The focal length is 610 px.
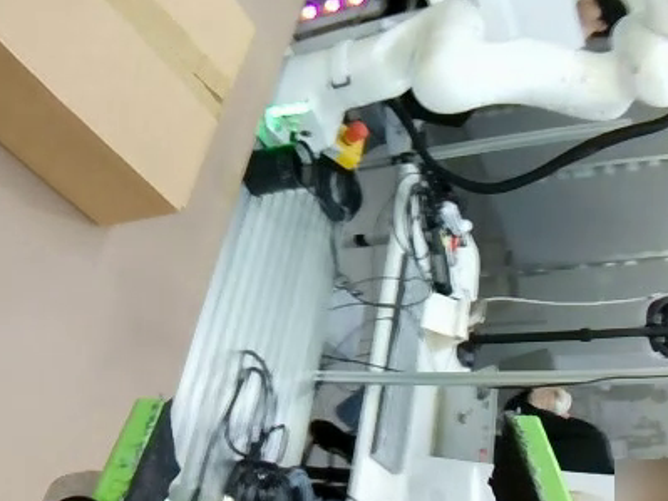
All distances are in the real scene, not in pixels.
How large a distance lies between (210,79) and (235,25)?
84 millimetres

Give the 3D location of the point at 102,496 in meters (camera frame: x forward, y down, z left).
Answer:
(0.106, 0.048, 0.045)

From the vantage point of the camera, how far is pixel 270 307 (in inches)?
40.30

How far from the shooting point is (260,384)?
0.968 metres

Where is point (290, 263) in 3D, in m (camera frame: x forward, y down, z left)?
(1.097, 0.024, 0.079)

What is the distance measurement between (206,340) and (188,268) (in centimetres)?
24.6

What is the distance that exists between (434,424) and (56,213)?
1.032m

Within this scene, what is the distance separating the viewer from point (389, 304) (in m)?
1.224

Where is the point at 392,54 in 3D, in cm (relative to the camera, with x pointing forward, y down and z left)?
(95.2, -31.9, -9.7)

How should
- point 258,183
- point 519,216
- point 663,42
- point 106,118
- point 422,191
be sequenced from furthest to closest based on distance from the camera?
point 519,216, point 422,191, point 258,183, point 663,42, point 106,118

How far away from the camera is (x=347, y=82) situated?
0.979 meters

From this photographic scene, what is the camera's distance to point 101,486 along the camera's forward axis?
10.9 centimetres

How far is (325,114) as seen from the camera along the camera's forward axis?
1.045 metres

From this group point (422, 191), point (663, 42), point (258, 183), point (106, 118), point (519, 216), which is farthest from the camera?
point (519, 216)

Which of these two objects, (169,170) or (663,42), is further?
(663,42)

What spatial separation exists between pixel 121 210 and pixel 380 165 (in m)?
0.911

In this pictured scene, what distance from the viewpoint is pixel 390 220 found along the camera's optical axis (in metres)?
1.350

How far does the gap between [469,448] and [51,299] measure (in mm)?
1032

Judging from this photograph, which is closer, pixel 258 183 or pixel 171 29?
pixel 171 29

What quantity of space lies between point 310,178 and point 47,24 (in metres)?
0.690

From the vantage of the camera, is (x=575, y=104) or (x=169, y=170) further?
(x=575, y=104)

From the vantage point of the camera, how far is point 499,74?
0.886 m

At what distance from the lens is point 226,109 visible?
735mm
